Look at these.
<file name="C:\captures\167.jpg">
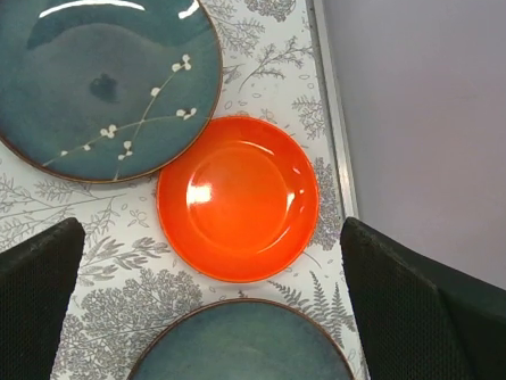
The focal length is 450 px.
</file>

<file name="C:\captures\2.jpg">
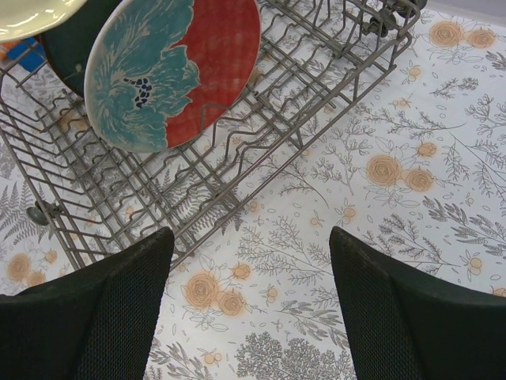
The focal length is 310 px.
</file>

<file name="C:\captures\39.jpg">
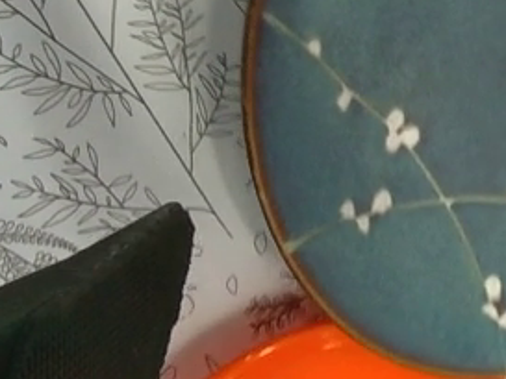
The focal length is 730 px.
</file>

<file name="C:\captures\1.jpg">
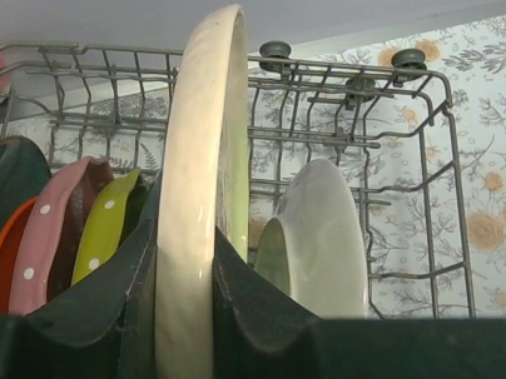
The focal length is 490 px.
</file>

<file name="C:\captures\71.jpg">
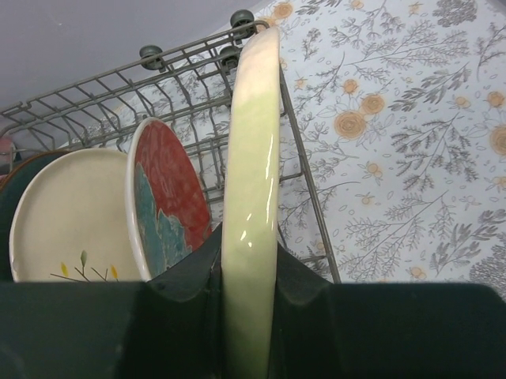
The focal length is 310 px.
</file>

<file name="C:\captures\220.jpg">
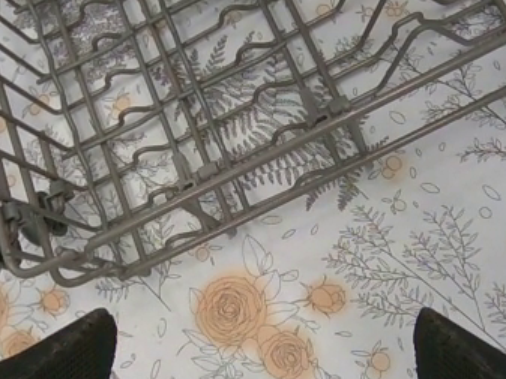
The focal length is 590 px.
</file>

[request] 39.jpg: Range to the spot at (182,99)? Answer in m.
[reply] Relative to the camera, the spot at (182,99) sits at a depth of 0.199 m.
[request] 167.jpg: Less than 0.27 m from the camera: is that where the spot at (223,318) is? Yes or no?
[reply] No.
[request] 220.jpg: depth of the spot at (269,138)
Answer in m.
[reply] The range from the camera to the spot at (269,138) is 0.354 m.
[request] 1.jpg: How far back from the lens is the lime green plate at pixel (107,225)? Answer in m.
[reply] The lime green plate at pixel (107,225) is at a depth of 0.283 m.
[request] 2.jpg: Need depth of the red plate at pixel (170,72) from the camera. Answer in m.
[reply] The red plate at pixel (170,72) lies at roughly 0.336 m from the camera.
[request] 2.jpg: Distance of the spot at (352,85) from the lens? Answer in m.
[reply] The distance from the camera to the spot at (352,85) is 0.408 m.
